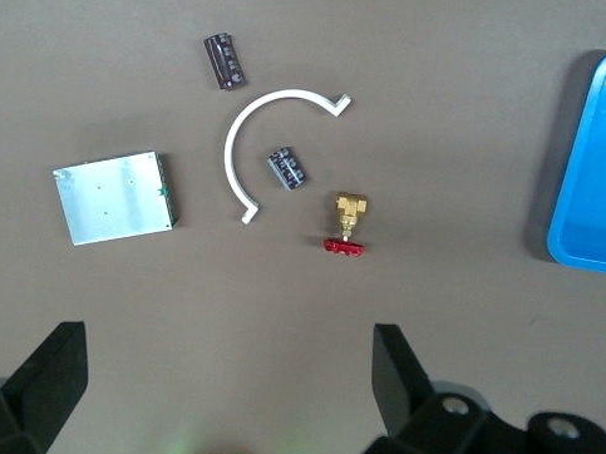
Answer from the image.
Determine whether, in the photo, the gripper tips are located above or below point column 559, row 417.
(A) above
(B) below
A
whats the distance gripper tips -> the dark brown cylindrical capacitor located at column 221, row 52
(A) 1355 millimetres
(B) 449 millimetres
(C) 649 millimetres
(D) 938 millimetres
B
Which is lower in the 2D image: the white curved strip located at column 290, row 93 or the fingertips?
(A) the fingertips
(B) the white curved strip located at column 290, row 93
A
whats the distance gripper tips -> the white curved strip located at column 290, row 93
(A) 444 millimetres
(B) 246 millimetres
A
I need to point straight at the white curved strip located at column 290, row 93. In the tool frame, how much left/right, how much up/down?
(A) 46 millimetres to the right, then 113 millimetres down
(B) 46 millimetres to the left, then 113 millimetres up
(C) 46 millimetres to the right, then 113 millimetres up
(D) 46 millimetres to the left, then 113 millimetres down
C
